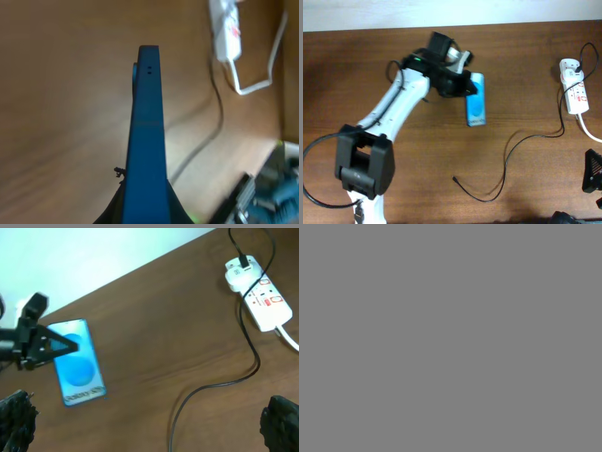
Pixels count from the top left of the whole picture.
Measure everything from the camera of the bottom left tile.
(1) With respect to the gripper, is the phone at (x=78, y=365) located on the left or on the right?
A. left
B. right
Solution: A
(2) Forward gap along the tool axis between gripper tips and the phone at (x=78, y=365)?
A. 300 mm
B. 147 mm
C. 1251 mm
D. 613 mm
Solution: A
